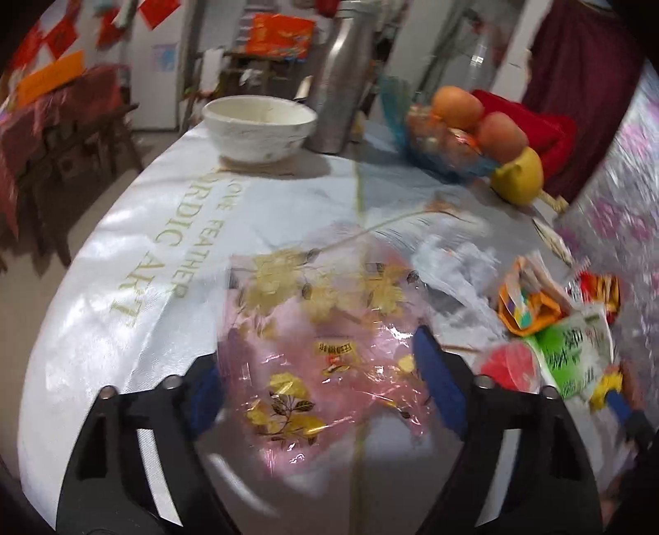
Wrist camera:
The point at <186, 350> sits 11.2 cm from the camera.
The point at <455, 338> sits 16.2 cm from the camera.
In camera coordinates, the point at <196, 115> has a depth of 147.5 cm.
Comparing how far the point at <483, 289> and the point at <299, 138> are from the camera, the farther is the point at <299, 138>.
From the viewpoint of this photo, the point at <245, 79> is 129.5 cm away.
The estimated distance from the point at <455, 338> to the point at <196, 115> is 208.5 cm.
